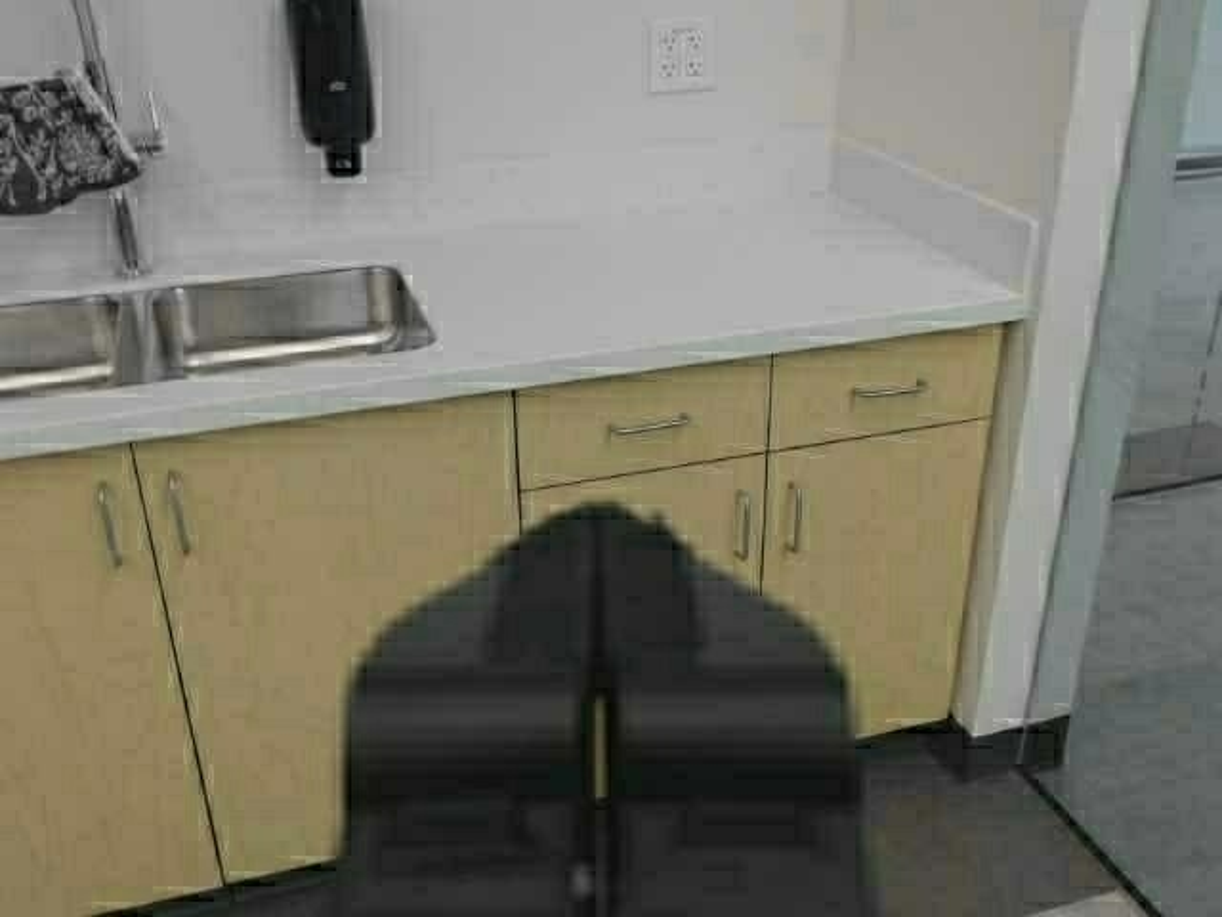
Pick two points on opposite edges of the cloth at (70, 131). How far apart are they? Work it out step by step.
Physical span ≈ 16.2 cm
Opposite edges: (70, 69), (70, 201)
Span in the image = 201 − 69 = 132 px
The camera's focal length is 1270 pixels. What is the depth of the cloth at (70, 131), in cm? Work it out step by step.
Depth = focal length × physical span / span in the image = 1270 × 16.2 / 132 = 155.9 cm
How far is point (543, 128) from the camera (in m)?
1.88
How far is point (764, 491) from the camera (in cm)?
164.1
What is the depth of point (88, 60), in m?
1.61
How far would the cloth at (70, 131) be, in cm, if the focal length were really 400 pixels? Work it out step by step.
Depth = focal length × physical span / span in the image = 400 × 16.2 / 132 = 49.1 cm
